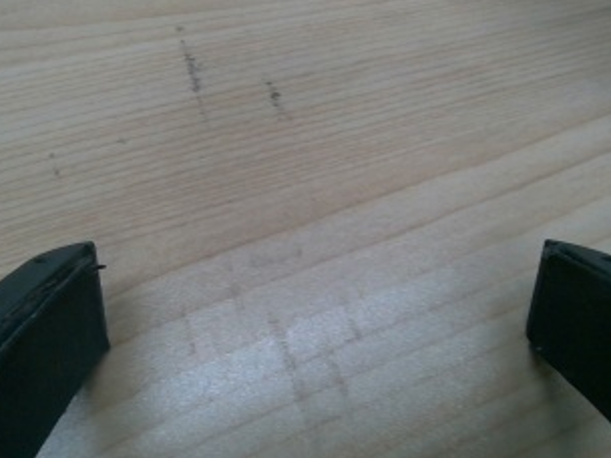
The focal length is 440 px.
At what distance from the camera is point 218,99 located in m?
0.126

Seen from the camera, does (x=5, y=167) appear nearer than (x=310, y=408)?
No

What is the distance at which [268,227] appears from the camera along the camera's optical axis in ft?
0.356

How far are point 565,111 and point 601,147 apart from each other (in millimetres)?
14

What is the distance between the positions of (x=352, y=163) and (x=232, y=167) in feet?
0.106

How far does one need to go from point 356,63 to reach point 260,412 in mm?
103

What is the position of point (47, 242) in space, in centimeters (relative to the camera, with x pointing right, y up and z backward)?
(-6.4, -0.3, -10.3)

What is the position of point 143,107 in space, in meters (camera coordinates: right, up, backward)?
(-0.047, 0.035, -0.123)

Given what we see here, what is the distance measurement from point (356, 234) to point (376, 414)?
4.2 centimetres

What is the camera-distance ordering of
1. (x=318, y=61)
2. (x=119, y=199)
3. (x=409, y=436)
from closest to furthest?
(x=409, y=436) → (x=119, y=199) → (x=318, y=61)

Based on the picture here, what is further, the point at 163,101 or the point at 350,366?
the point at 163,101

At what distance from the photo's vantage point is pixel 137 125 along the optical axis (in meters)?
0.120

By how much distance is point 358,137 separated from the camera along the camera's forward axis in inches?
4.84

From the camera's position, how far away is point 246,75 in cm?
13.1

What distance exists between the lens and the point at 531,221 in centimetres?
11.4

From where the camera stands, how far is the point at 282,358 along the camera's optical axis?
0.095 meters

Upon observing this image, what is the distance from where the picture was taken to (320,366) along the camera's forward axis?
94mm

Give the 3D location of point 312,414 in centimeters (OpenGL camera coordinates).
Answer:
(0.1, -3.8, -9.0)

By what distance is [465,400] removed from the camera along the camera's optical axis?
0.306 ft

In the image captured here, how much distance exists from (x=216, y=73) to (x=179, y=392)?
91 mm

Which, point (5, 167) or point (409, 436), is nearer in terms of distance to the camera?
point (409, 436)

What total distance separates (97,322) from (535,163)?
0.377 feet

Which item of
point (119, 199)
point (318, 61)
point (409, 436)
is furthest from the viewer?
point (318, 61)
